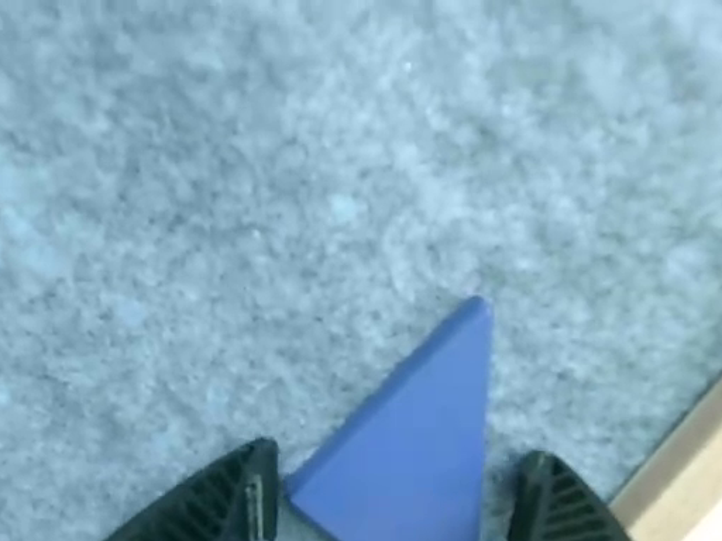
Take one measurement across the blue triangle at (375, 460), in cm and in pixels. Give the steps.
Physical span ≈ 3.0 cm
Endpoints: (314, 456), (482, 467)
Span in the image = √((482 − 314)² + (467 − 456)²) = 168 px
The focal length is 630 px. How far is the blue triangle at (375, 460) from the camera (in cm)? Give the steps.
Depth = focal length × physical span / span in the image = 630 × 3.0 / 168 = 11.2 cm
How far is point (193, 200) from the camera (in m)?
0.108
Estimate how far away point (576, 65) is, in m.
0.098
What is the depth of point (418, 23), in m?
0.098
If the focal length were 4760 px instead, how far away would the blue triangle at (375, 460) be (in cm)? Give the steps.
Depth = focal length × physical span / span in the image = 4760 × 3.0 / 168 = 85.0 cm
